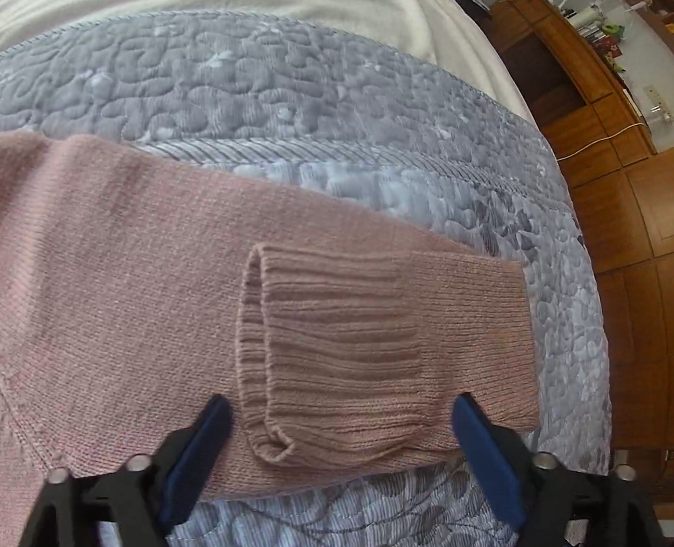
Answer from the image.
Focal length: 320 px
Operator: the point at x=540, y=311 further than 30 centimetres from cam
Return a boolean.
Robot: false
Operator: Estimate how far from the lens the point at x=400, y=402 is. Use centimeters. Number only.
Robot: 13.2
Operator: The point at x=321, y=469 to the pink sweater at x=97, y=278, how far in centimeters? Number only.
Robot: 12.0
